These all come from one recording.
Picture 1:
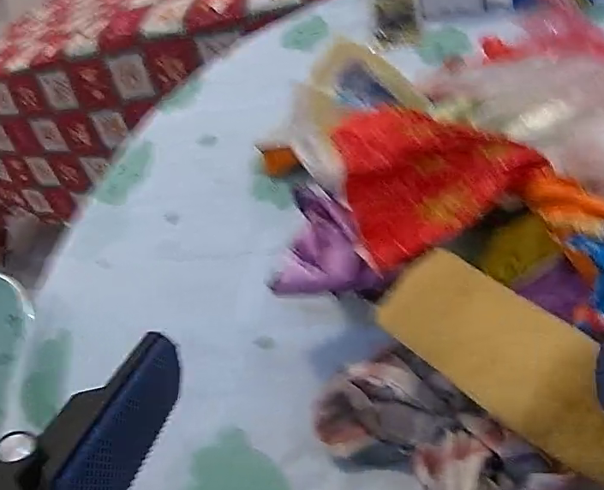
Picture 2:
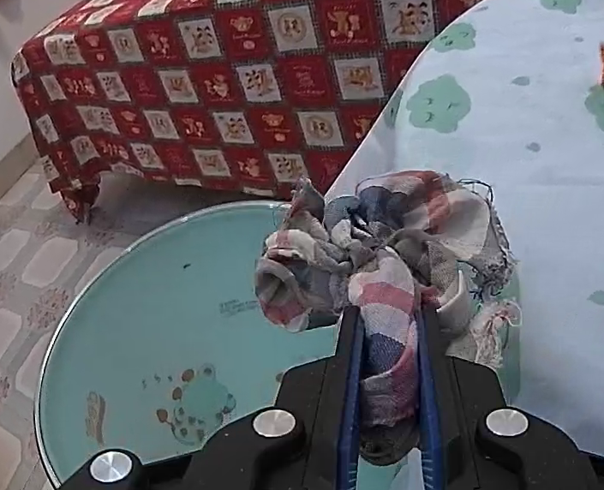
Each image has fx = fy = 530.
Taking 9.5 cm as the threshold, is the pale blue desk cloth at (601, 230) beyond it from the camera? yes
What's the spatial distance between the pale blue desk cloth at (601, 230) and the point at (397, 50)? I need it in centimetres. 58.5 cm
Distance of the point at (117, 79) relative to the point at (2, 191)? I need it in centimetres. 126.6 cm
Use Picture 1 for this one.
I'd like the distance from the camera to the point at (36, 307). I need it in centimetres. 26.2 cm
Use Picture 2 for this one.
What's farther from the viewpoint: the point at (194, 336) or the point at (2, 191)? the point at (2, 191)
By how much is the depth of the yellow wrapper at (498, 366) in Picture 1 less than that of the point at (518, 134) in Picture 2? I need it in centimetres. 17.2 cm
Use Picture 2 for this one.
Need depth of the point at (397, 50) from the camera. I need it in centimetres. 73.3 cm
